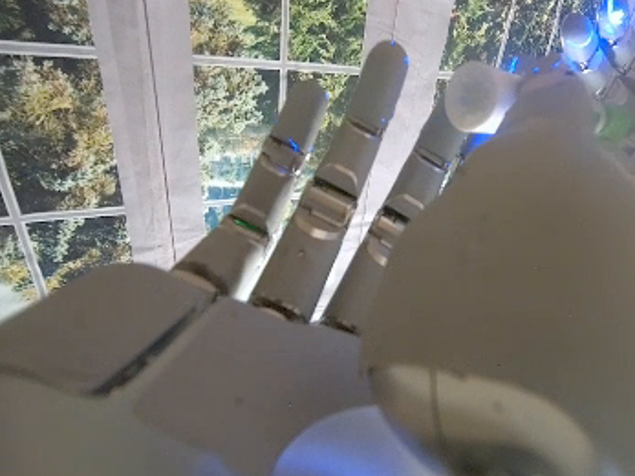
**Need the closer of the spot at (x=507, y=4) and the spot at (x=0, y=454) to the camera.**
The spot at (x=0, y=454) is closer.

**What distance separates the spot at (x=39, y=48) from the camera (cm)?**
Its depth is about 49.3 centimetres.

**Between the spot at (x=216, y=421) and the spot at (x=0, y=454), how far is it (cm)?**
Best guess: 2.2 centimetres.

**Next: the spot at (x=68, y=4) or the spot at (x=114, y=229), which is closer to the camera?**
The spot at (x=68, y=4) is nearer the lens.

